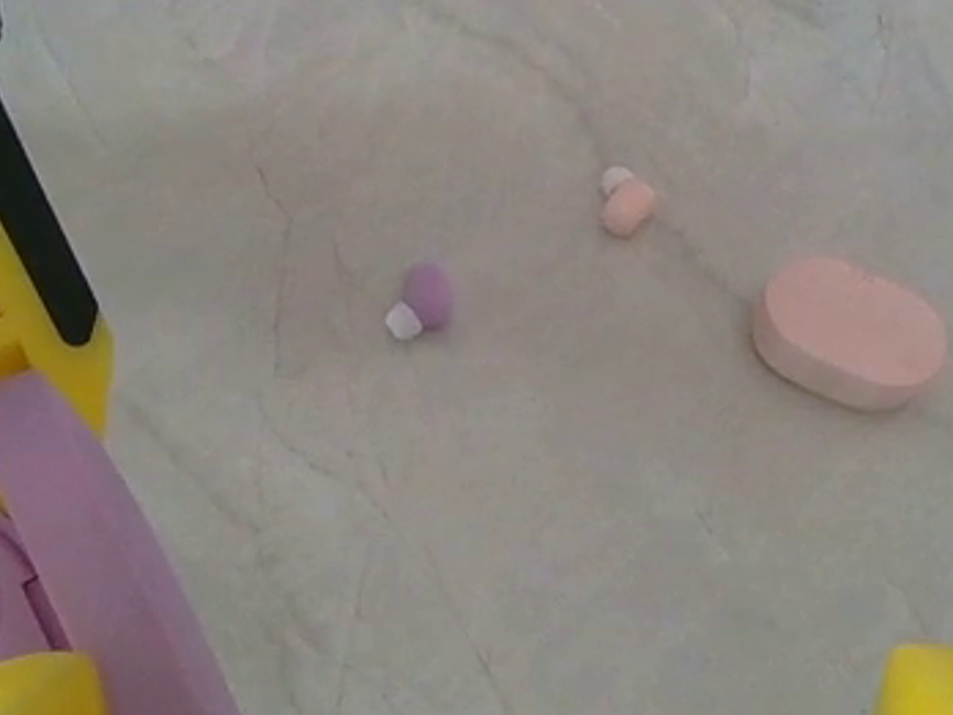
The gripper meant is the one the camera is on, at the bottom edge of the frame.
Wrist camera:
Taken left-right from the claw, the tiny purple earbud at (425, 302) is located 0.019 metres to the left.
Counting only the direction the gripper points, the tiny purple earbud at (425, 302) is ahead of the jaw tips by 0.254 metres.
